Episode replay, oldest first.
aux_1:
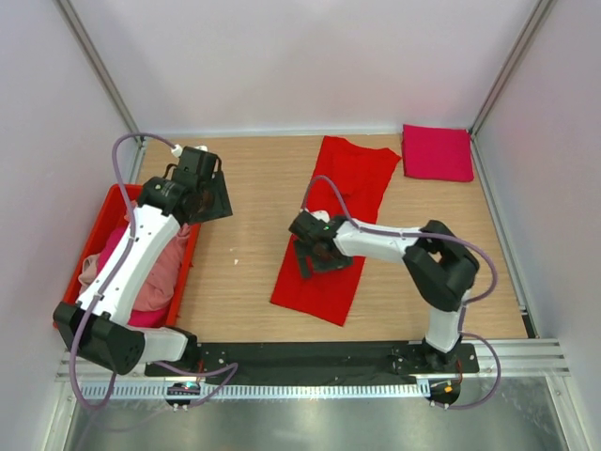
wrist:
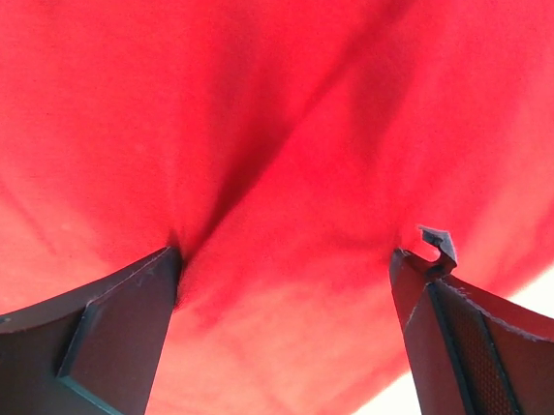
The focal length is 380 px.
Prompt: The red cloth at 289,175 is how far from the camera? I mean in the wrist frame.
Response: 5.2 inches

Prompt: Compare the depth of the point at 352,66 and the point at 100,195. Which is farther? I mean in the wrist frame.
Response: the point at 100,195

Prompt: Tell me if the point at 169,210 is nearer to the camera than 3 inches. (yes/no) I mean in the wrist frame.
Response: no

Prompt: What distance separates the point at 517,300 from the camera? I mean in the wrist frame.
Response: 6.6 inches

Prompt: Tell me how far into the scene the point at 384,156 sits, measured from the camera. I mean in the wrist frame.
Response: 5.0 inches

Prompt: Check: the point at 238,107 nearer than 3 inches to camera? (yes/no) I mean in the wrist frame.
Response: no

